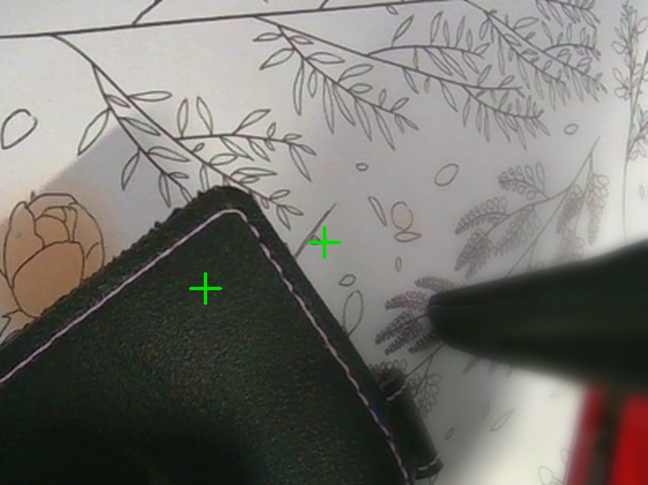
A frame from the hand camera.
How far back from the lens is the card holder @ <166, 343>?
91 millimetres
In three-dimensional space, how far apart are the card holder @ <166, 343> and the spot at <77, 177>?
32 millimetres
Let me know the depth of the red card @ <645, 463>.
200 millimetres
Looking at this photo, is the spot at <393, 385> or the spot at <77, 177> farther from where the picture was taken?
the spot at <393, 385>
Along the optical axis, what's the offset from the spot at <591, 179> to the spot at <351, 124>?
-50 millimetres
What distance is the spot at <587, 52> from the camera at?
193 millimetres
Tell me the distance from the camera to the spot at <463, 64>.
163 millimetres
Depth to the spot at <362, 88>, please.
144 millimetres
